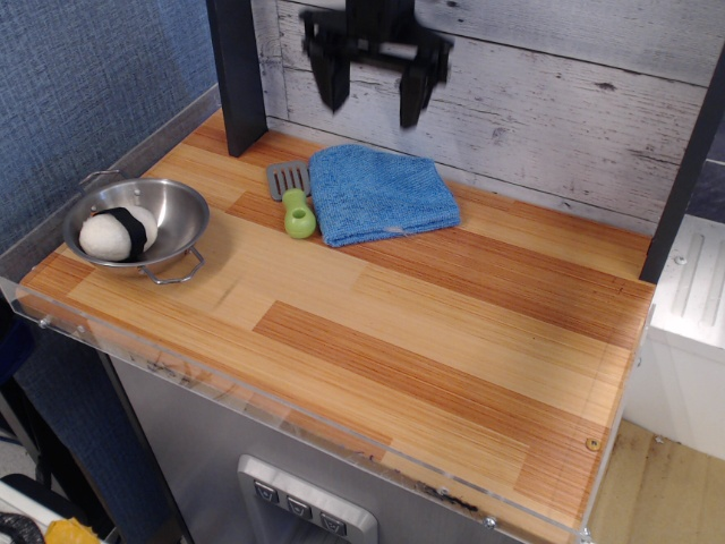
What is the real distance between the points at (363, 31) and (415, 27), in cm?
3.3
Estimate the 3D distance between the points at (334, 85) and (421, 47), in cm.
7.4
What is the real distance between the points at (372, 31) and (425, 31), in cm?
3.4
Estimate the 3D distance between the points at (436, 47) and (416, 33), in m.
0.019
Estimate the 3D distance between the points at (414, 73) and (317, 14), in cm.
7.5
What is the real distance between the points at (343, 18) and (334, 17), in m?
0.006
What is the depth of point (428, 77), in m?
0.434
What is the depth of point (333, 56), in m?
0.448
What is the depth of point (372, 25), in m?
0.413
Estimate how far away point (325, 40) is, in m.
0.442
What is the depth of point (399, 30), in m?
0.425
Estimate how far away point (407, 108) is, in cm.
44.7
